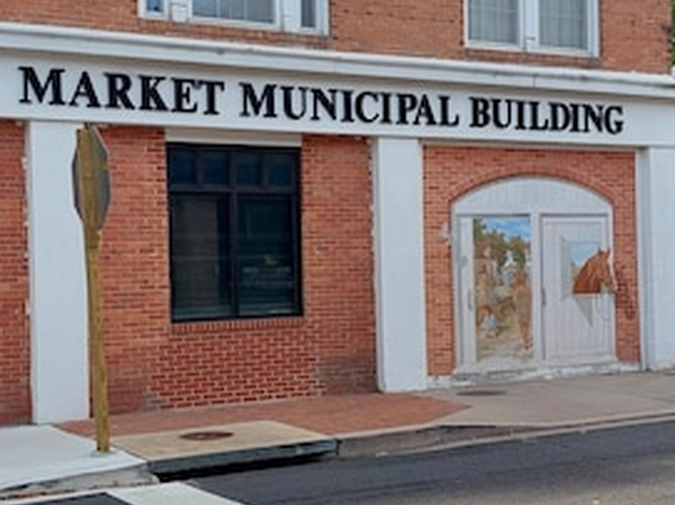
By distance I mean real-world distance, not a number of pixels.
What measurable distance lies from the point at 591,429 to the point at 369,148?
4.33m

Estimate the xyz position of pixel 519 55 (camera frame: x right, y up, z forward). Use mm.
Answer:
(2363, 2567, 14570)

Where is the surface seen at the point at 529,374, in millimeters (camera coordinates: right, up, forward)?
(2498, -1600, 14531)

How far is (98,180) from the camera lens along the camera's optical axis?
370 inches

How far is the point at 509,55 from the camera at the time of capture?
1448cm

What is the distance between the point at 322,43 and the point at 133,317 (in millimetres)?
3948

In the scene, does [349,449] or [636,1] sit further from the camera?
[636,1]

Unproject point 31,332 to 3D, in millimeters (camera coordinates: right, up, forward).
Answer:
(-3162, -823, 11181)

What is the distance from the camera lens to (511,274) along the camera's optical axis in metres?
14.4

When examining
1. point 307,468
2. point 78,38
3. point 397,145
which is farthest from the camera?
point 397,145

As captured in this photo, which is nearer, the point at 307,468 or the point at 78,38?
the point at 307,468

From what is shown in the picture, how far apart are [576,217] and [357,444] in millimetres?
6106

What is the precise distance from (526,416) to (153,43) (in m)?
5.57

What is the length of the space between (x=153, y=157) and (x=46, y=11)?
75.1 inches

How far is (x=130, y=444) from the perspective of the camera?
986 centimetres

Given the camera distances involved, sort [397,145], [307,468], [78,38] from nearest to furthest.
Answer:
1. [307,468]
2. [78,38]
3. [397,145]

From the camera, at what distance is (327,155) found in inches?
518

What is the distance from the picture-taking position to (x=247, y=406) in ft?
40.1

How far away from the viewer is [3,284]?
11.1 m

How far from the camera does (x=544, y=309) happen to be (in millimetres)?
14705

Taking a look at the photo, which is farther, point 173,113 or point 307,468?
point 173,113

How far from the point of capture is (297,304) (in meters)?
13.0

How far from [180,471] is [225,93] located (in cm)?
473
